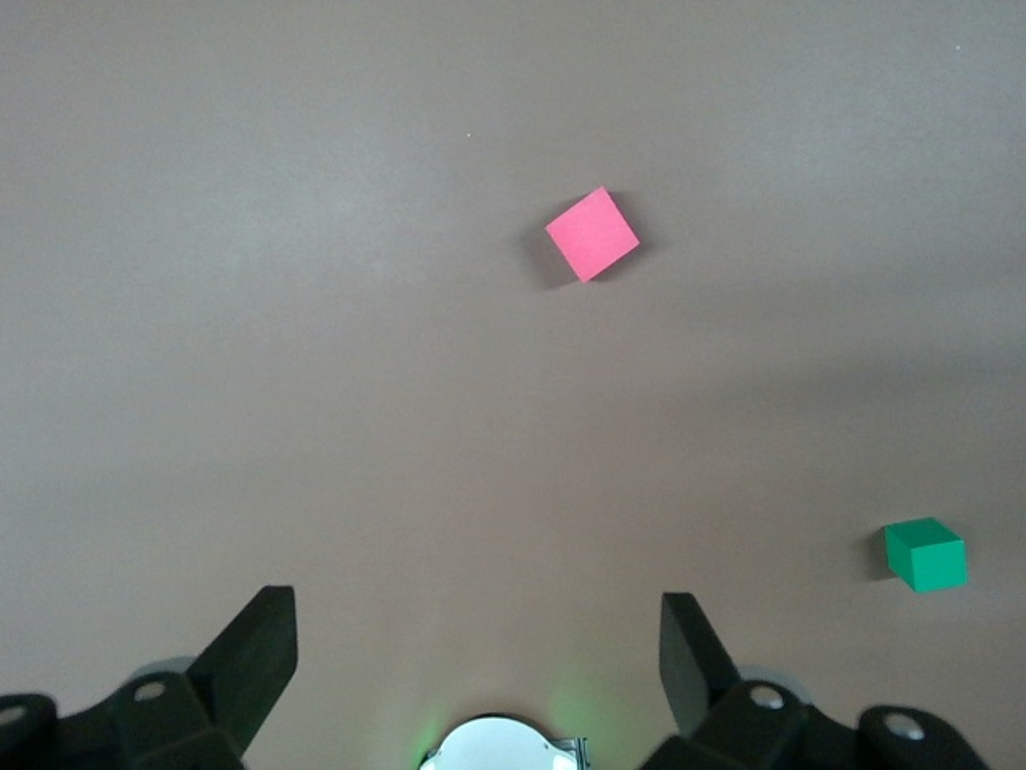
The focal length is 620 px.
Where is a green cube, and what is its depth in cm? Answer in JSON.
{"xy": [924, 549], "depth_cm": 59.7}
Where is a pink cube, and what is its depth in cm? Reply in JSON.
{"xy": [593, 233], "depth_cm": 53.9}
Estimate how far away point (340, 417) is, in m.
0.648
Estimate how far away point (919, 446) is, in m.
0.620
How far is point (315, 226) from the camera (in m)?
0.604
